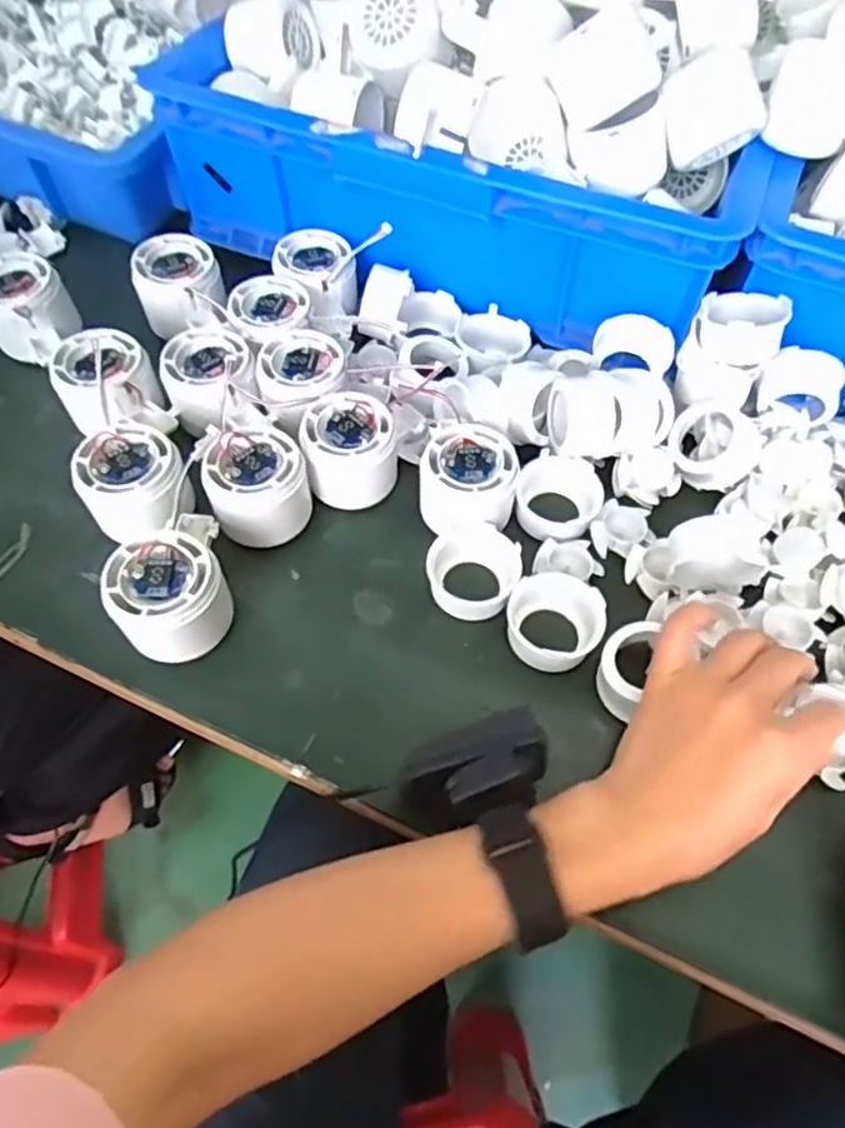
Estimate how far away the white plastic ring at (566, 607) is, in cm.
40.8
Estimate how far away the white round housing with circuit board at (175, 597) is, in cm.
39.3
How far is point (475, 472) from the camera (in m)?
0.417
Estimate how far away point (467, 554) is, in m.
0.410
